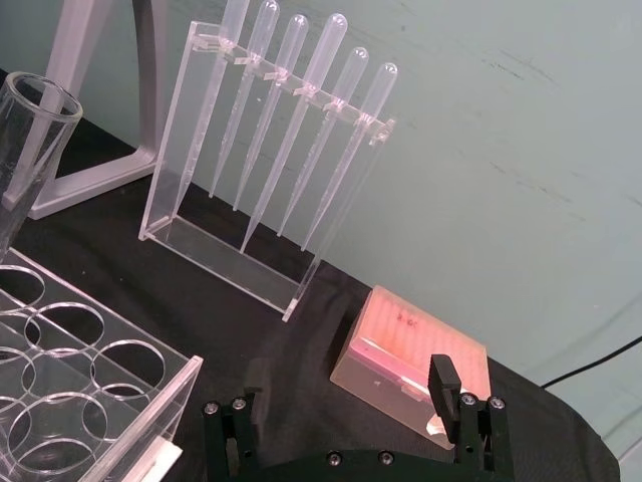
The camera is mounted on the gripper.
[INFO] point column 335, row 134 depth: 68.9 cm
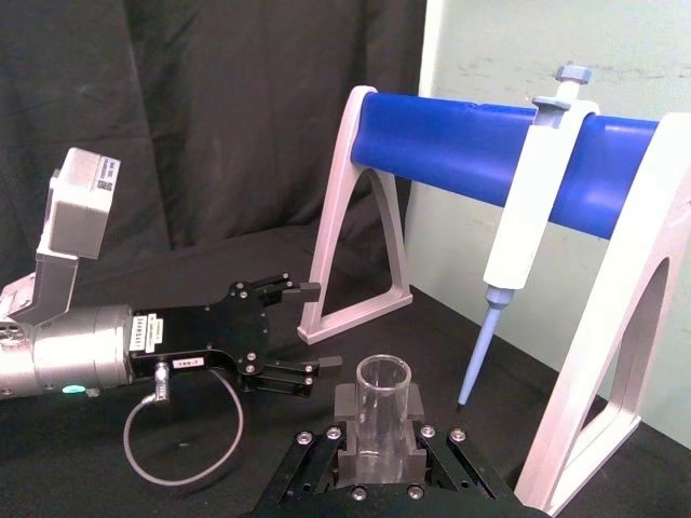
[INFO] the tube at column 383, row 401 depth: 13.8 cm
